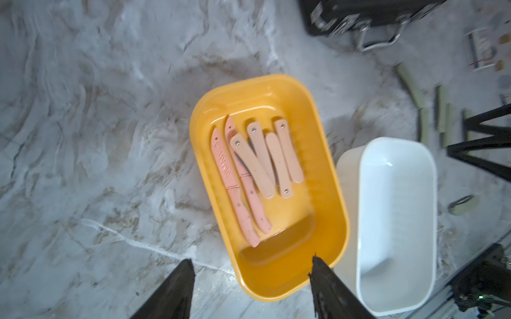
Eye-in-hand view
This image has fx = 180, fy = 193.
The gripper must shift which way to line up with the black briefcase, left or right? Tell me briefly.
Looks like right.
How far in front of the end effector tip, along its axis, is the black briefcase? Tell me briefly.
It's 27.3 cm.
the 3d offset from hand to the white storage box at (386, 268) in hand frame
Tell me briefly.
Roughly 25.6 cm right, 23.1 cm down and 16.0 cm forward.
